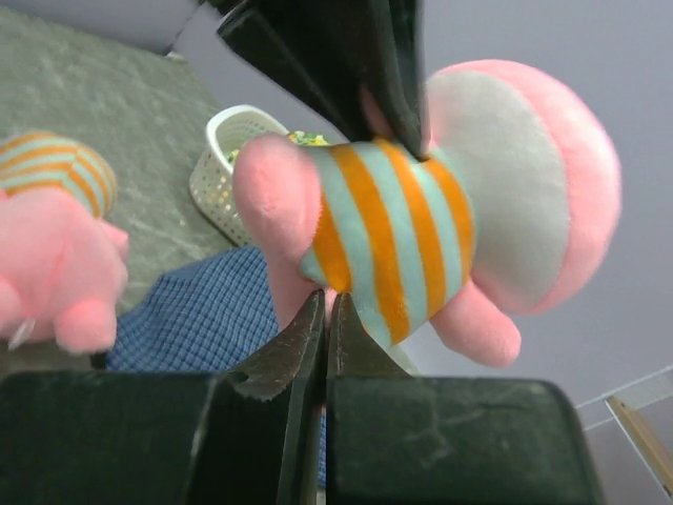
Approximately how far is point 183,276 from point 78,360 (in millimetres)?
115

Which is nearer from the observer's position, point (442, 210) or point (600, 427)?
point (442, 210)

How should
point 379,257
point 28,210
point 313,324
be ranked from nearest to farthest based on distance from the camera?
point 313,324 → point 379,257 → point 28,210

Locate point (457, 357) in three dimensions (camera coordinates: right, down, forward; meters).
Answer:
(0.191, 0.180, 0.696)

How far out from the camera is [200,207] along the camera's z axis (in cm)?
51.3

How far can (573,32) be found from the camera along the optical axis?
545mm

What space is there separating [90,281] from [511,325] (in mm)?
251

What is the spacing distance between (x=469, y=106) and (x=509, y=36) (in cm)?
51.8

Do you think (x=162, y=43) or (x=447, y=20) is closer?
(x=447, y=20)

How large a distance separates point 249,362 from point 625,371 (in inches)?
27.76

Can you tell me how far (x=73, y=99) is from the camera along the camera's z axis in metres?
0.47

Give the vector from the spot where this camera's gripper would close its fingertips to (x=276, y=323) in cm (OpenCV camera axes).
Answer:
(-6.5, 5.6, 27.3)

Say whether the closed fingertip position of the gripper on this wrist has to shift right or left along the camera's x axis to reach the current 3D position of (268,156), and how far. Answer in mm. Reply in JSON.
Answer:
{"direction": "left", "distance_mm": 20}

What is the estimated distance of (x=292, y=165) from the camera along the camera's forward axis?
0.14m

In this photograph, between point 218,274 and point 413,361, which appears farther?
point 413,361

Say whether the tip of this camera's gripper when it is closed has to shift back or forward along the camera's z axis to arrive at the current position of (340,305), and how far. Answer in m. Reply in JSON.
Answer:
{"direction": "back", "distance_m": 0.024}

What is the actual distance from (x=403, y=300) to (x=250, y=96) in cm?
67.6

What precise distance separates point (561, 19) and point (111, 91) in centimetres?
60.3

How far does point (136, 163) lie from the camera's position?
1.597 ft

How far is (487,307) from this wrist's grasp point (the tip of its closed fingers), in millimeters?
69

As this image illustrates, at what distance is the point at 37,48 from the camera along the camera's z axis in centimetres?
47.7

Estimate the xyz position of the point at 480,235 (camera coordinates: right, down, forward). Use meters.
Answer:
(0.054, -0.006, 0.166)

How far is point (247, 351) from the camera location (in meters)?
0.38

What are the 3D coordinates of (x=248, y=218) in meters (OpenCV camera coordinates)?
(-0.033, -0.011, 0.144)

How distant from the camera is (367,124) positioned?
0.539ft

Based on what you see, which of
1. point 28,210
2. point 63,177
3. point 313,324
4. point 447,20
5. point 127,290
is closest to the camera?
point 313,324

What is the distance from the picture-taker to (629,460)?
609 millimetres
